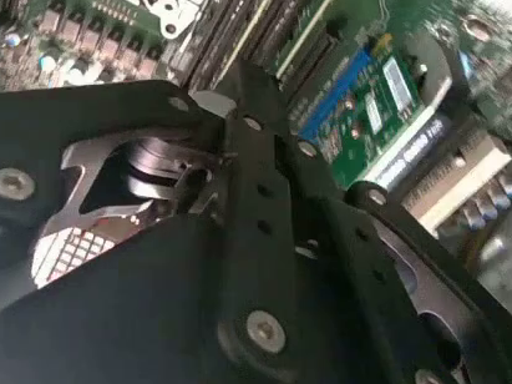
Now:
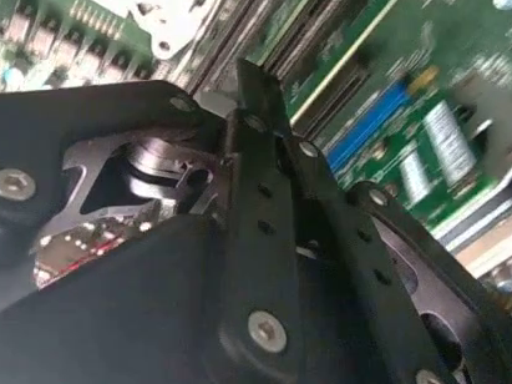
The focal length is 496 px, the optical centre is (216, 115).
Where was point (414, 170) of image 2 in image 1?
[373, 110]
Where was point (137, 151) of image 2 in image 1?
moved
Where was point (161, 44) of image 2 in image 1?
[167, 27]
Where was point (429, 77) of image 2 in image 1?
[387, 41]
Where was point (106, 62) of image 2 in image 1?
[123, 46]
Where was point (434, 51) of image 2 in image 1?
[390, 19]
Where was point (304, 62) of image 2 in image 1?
[284, 34]
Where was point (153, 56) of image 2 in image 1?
[162, 37]
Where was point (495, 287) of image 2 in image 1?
[467, 225]
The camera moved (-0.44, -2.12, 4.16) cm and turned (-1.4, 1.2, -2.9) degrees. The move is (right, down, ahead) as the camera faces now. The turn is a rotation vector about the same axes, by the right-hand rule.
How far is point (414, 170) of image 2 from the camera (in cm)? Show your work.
In image 1: (373, 110)
Lens distortion: small
With the camera's turn undone = (373, 110) rotated by (1.4, -1.2, 2.9) degrees = (362, 106)
Shift in y = 106 - 170 = -64 px
Pixels from centre = 106 - 115 = -9 px
Depth = (focal length * move down - pixels from centre * move ahead) / shift = (496 * (-2.12) - (-9) * 4.16) / (-64) = (-1051.52 - (-37.44)) / (-64) = -1014.08 / (-64) = 15.8 cm
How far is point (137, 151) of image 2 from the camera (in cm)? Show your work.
In image 1: it moved, so can't triangulate
Depth ~ 11.2 cm
